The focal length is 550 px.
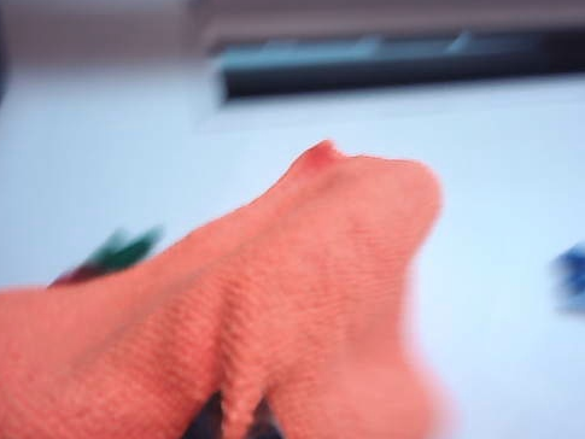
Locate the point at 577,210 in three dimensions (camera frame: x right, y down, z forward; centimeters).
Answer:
(16.2, -0.5, 31.5)

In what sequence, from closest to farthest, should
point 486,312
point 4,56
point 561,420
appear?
point 561,420 < point 486,312 < point 4,56

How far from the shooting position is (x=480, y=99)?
0.367 m

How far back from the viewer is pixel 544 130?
0.354 meters

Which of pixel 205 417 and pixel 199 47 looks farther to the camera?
pixel 199 47

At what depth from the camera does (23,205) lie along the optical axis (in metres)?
0.276

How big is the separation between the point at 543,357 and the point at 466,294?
0.043 metres

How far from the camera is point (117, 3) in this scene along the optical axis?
38.8 centimetres

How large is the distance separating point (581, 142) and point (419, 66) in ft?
0.381

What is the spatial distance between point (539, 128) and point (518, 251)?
10.6 cm

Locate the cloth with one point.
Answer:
[220,331]

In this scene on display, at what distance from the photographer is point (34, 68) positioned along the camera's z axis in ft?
1.108

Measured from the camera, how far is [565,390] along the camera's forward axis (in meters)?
0.248

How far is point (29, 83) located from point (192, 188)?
0.422ft

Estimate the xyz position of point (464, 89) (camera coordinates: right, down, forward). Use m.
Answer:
(0.117, -0.088, 0.372)

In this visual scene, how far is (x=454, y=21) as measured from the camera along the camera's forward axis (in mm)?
419

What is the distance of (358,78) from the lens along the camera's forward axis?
367mm
